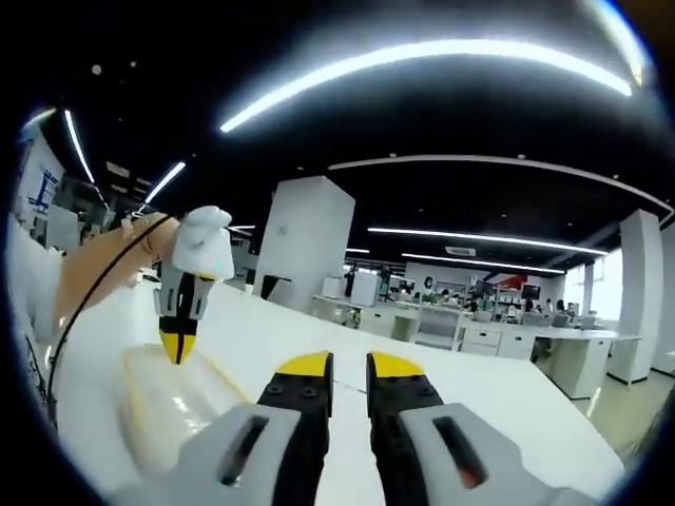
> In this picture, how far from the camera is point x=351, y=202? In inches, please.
about 164.1 in
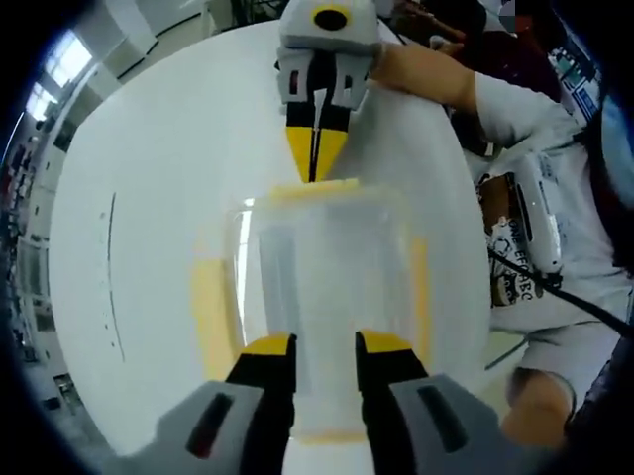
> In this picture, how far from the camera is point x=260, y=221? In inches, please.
about 8.6 in
